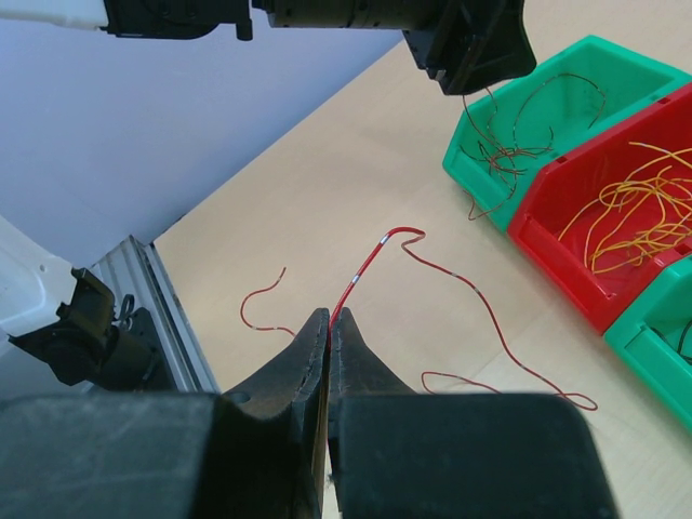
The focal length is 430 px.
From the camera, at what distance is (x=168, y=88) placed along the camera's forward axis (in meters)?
0.63

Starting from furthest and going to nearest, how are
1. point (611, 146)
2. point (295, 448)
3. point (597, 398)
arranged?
point (611, 146)
point (597, 398)
point (295, 448)

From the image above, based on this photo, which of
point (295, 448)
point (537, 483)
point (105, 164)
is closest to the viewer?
point (537, 483)

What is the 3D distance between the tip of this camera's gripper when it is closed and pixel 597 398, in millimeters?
249

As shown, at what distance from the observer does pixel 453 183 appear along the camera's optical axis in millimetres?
485

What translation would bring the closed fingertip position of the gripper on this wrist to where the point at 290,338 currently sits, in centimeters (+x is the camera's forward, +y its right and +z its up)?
(30.0, -5.5, -6.1)

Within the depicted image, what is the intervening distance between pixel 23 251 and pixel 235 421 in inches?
16.47

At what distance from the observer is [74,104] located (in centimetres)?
57.8

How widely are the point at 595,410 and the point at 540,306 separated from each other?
0.09m

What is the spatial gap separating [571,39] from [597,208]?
306 mm

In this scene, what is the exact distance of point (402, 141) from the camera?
1.867ft

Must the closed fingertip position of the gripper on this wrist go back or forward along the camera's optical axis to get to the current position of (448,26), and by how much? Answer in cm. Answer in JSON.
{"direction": "forward", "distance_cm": 12.8}

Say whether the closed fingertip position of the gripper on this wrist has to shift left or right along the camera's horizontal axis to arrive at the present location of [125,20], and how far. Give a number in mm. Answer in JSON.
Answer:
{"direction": "left", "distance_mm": 118}

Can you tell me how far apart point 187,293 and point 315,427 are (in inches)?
22.39

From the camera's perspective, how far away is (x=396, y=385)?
0.08 metres

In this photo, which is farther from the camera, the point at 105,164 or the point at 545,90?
the point at 105,164

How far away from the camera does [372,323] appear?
417mm

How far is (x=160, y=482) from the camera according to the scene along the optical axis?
3.0cm

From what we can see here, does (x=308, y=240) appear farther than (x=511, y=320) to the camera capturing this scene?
Yes

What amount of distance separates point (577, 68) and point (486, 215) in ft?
0.56

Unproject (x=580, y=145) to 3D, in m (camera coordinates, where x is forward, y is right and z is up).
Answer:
(0.339, 0.186, 0.094)

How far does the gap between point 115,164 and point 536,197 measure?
59.6cm

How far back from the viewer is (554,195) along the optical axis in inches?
13.96

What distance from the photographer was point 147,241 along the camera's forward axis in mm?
737

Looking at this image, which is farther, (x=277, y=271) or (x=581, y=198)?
(x=277, y=271)

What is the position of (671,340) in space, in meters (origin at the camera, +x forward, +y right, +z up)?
(0.301, 0.231, -0.055)

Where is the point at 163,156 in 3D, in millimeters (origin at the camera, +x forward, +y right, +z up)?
(674, -292, 168)
